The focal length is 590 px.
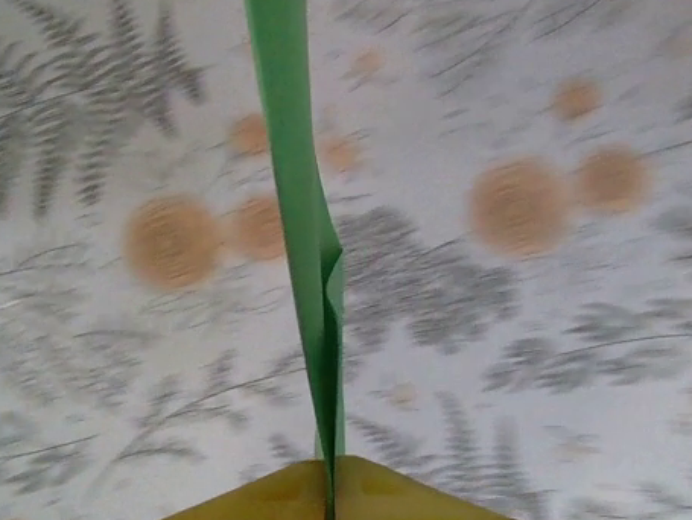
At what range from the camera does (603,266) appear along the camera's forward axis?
0.836ft

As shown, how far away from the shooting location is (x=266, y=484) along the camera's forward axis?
0.265 ft

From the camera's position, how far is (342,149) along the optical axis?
10.00 inches

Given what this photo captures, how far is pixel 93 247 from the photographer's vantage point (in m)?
0.248

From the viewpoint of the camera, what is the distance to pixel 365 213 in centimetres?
25.3

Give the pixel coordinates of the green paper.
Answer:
(286, 104)

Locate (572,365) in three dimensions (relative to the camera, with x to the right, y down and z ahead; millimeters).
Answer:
(95, 45, 252)

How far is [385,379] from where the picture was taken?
0.249 metres

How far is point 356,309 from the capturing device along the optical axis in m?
0.250

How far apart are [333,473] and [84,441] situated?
0.200 metres

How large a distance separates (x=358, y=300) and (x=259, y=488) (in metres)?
0.173

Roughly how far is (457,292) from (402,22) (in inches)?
4.67

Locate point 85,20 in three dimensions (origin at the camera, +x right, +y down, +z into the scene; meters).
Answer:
(-0.113, -0.104, 0.253)

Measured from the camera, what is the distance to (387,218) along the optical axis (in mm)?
253

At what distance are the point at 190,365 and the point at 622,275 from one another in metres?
0.187
